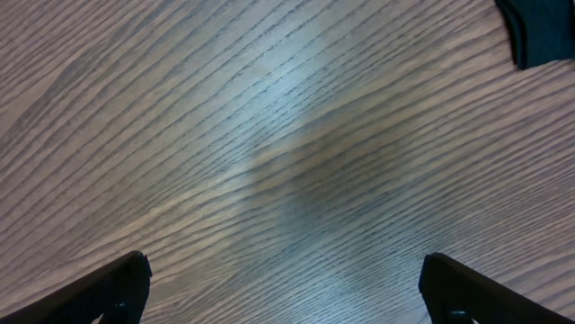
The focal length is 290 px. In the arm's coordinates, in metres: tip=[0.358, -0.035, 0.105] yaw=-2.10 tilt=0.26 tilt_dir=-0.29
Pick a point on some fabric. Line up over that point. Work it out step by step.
Fabric: at (537, 18)
Spot straight below the gripper: (295, 182)
Gap right in the picture ~ 0.141 m
Gap up in the picture ~ 0.105 m
Picture right, in the arm's axes = (cos(yaw), sin(yaw)) = (cos(-2.10), sin(-2.10)) = (-0.505, -0.863)
Picture up, in the arm's axes = (-sin(yaw), cos(yaw)) = (0.863, -0.505)
Move = gap right * picture right + gap up * picture up = 0.141 * (-0.505, -0.863) + 0.105 * (0.863, -0.505) = (0.019, -0.175) m
Target = tip + move = (0.358, -0.035) + (0.019, -0.175) = (0.377, -0.210) m
Length of the move = sqrt(0.019**2 + (-0.175)**2) = 0.176 m
Already lined up (within 0.02 m)? 0.176 >= 0.02, so no
